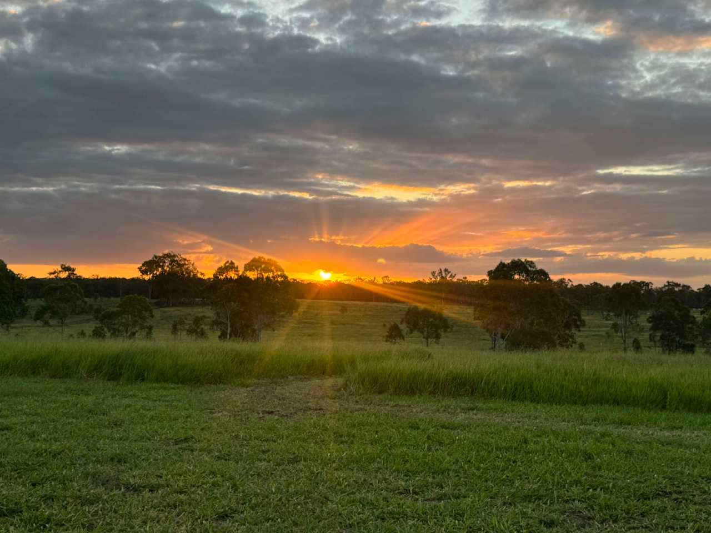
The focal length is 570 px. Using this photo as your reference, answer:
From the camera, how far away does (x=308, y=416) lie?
9898mm

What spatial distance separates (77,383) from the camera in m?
13.5

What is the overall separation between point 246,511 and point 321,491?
34.3 inches

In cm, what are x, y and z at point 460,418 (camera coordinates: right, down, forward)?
(186, 268, 1002)

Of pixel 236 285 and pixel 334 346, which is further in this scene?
pixel 236 285

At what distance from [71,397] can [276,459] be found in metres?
6.36

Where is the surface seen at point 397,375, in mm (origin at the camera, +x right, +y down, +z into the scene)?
(984, 2560, 13320)

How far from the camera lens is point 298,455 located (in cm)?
734

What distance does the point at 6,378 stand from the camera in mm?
13836

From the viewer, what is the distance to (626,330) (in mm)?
61062

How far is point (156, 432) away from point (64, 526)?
350 centimetres

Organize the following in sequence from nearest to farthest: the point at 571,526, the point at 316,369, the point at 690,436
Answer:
the point at 571,526, the point at 690,436, the point at 316,369

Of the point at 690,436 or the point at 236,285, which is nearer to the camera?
the point at 690,436

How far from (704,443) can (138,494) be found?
25.5 feet

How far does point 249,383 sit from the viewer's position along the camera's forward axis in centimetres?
1410

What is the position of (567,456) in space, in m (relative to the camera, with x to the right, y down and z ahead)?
(2.78, 2.48, 7.43)

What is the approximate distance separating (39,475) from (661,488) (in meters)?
6.92

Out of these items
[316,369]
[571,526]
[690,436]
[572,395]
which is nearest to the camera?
[571,526]

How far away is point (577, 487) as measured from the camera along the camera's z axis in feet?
20.4

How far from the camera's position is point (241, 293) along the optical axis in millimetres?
46906

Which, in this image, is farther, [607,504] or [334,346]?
[334,346]

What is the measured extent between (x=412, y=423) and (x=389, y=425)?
40 cm

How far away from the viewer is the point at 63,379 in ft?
46.3
